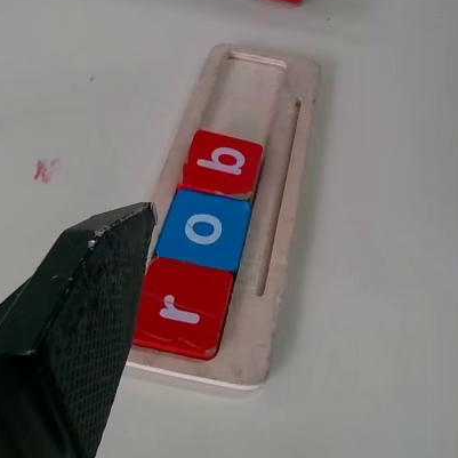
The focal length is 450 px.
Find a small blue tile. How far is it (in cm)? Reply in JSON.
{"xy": [205, 229], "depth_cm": 17.1}
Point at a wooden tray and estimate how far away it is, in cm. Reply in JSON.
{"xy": [252, 95], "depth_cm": 22.3}
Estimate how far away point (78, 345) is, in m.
0.064
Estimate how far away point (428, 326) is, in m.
0.168
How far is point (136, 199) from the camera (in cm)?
18.5
